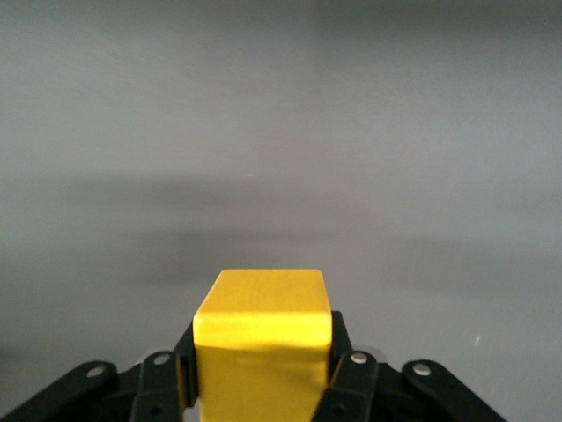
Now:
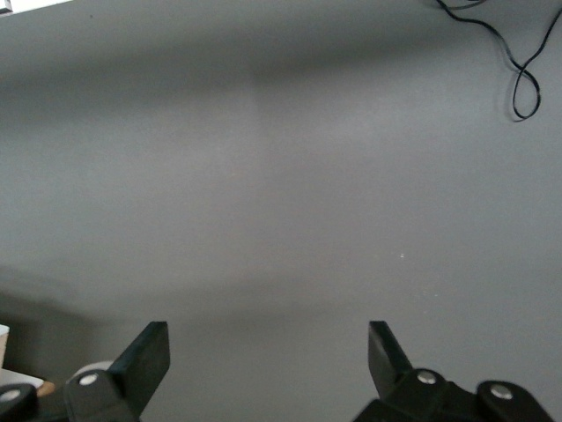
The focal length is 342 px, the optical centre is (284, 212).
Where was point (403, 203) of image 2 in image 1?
[509, 270]
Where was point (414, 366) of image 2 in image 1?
on the gripper
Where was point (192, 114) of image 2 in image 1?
[199, 56]
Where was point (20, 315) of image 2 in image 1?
out of view
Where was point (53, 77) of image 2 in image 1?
out of view
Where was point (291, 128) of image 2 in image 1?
[368, 119]
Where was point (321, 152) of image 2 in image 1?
[408, 171]
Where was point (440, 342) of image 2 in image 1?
out of view
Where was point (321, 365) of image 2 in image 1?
out of view
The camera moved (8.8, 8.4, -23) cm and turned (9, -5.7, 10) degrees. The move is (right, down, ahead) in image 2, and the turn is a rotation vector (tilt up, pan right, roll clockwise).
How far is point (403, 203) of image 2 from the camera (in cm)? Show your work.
In image 1: (509, 270)
Lens distortion: small
Corrected for the turn = (509, 270) rotated by (-9, 5.7, -10) degrees = (582, 285)
Shift in x = 582 − 403 = 179 px
Pixels from centre = 582 − 284 = 298 px
Depth = (focal length × move right − pixels from centre × move ahead) / shift = (342 × 8.8 − 298 × (-23)) / 179 = (3009.6 − (-6854)) / 179 = 9863.6 / 179 = 55.1 cm
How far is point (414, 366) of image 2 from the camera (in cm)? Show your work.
In image 1: it moves with the camera, so can't triangulate
Estimated depth ≈ 58.1 cm
